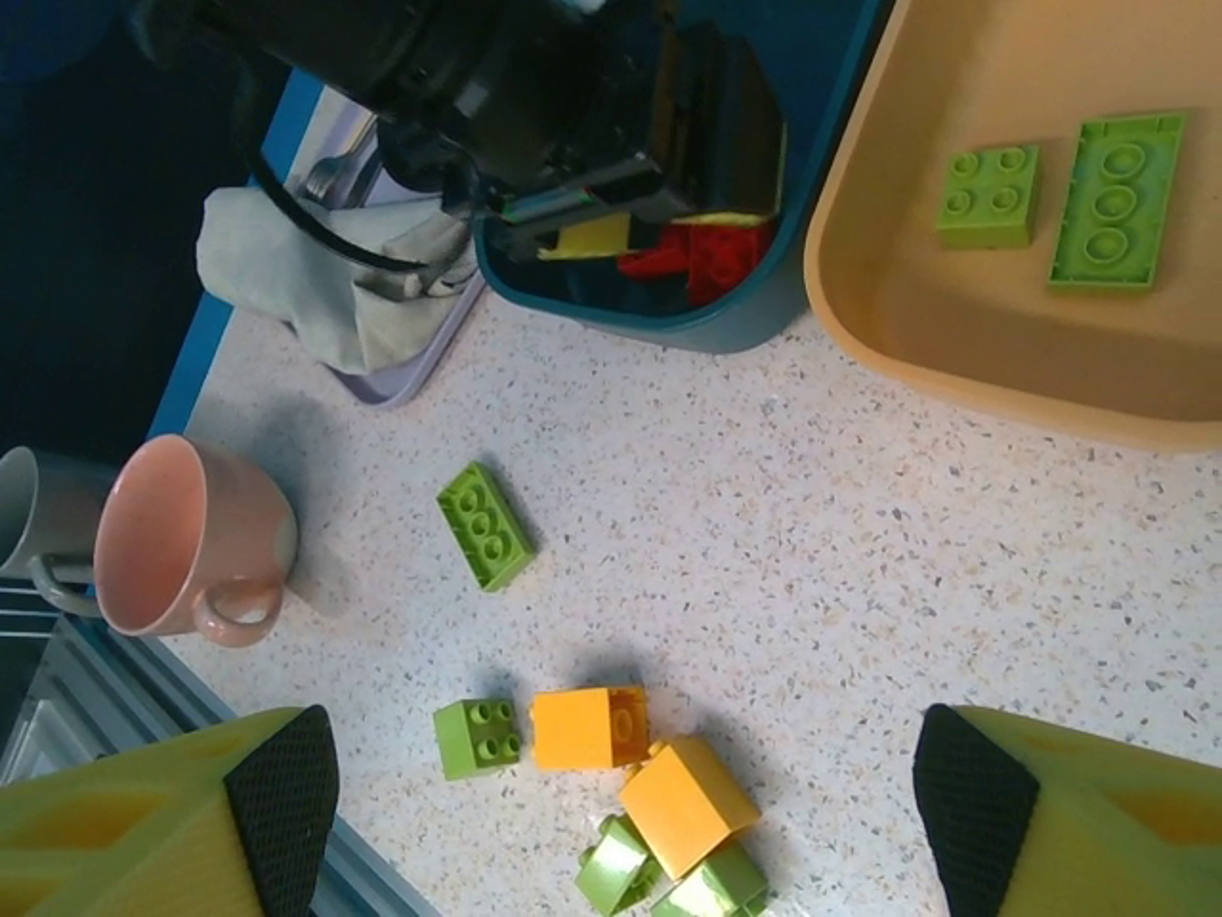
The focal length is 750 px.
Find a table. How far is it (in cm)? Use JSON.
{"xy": [993, 554], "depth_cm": 27.1}
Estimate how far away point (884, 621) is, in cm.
28.5
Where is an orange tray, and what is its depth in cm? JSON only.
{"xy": [898, 325], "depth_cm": 30.2}
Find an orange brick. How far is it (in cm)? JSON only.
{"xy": [589, 730], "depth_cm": 30.5}
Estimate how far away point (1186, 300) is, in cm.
25.3
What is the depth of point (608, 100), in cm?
22.0
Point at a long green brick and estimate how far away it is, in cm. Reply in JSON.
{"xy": [484, 526], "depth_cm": 39.0}
